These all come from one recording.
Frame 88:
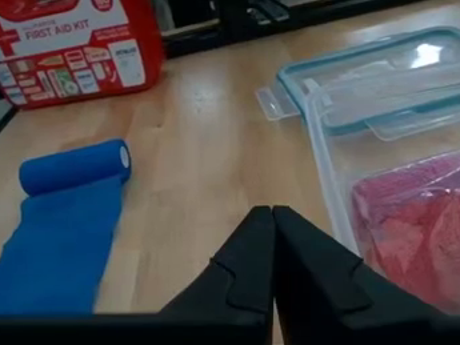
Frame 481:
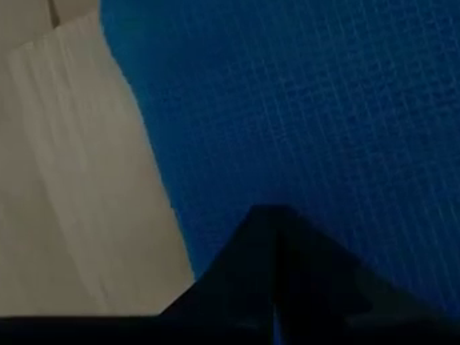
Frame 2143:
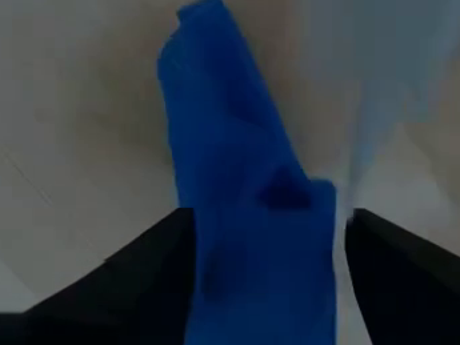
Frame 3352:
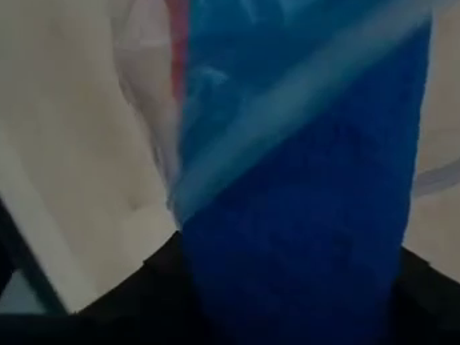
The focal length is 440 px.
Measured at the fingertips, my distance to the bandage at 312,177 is 4.5 cm.
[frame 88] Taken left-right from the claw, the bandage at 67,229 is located 15.1 cm left.
